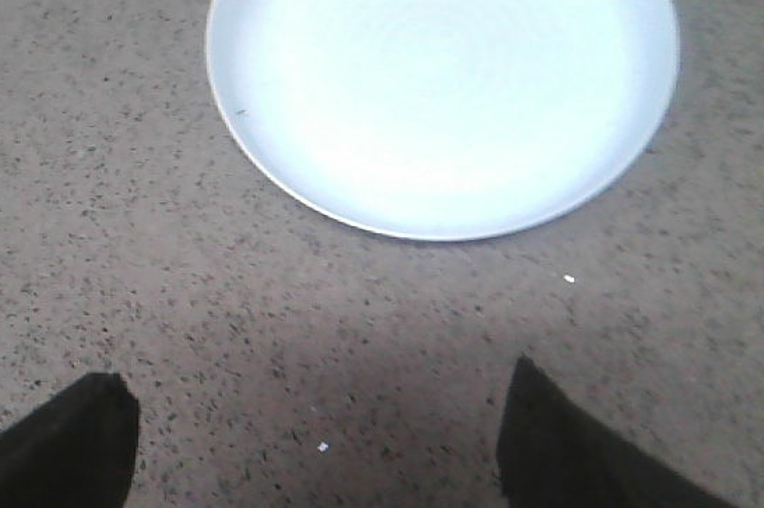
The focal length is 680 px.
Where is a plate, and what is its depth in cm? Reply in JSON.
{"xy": [426, 101], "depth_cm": 28.9}
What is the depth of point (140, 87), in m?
0.31
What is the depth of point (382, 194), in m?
0.27
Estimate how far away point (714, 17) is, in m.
0.29
